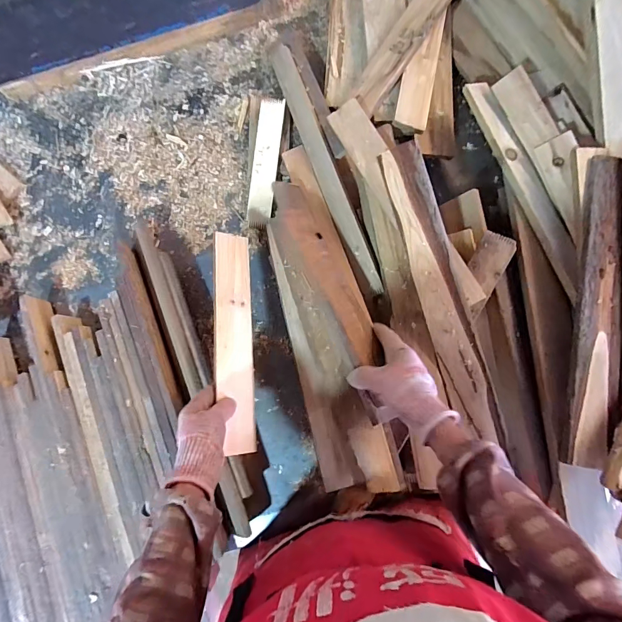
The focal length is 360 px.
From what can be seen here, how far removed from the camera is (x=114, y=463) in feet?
1.92

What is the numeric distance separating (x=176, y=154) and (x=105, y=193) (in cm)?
15.8

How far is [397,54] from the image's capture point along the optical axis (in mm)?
618

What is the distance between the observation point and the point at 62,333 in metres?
0.62

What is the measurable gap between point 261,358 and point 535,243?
482mm

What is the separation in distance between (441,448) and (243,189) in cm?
55.9

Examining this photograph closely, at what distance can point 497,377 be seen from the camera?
0.55 m

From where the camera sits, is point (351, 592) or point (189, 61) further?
point (189, 61)

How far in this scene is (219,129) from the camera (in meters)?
0.72

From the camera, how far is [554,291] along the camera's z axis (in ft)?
1.70

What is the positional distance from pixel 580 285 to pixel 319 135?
1.550ft

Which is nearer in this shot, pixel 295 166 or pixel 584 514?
pixel 584 514

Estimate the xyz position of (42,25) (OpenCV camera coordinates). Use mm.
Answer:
(-381, -404, 517)

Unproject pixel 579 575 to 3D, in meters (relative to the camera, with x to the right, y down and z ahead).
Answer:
(0.218, 0.214, 0.295)

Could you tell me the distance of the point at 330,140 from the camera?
654mm

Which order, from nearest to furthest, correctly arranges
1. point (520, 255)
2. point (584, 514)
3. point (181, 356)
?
1. point (584, 514)
2. point (520, 255)
3. point (181, 356)

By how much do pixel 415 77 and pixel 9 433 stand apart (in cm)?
90.7

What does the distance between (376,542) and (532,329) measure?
35.4cm

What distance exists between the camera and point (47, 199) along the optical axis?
0.71 meters

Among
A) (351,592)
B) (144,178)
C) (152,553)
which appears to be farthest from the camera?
(144,178)

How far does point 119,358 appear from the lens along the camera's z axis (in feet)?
1.98

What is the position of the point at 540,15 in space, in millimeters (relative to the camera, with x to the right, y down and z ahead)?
(381, -490, 606)

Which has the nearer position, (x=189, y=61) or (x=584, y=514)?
(x=584, y=514)
